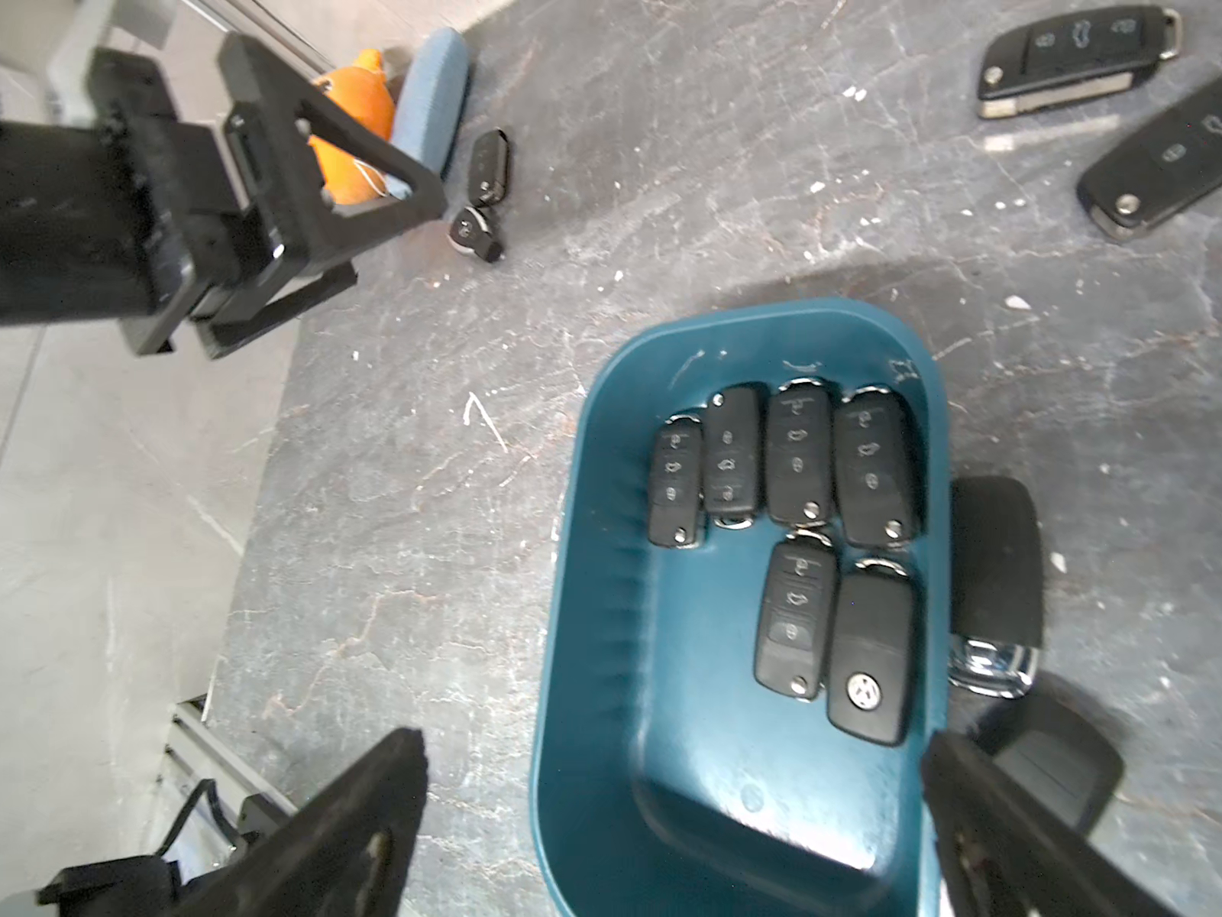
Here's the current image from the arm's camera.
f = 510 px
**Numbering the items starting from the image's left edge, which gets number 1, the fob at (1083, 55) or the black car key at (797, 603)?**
The black car key

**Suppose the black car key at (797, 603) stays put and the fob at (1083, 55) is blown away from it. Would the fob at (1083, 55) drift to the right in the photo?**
Yes

